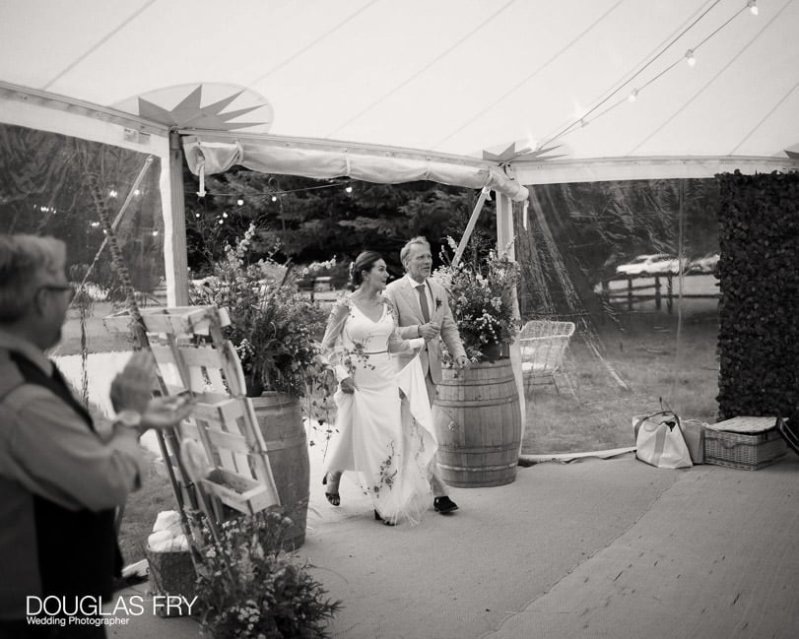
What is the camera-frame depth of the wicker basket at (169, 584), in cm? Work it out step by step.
Edges: (172, 551), (172, 617)
Physical size across the line of sight ~ 31.1 cm
Size in the image = 617 - 551 = 66 px
Focal length ~ 740 px
Distance = focal length * physical size / size in the image = 740 * 31.1 / 66 = 348.7 cm
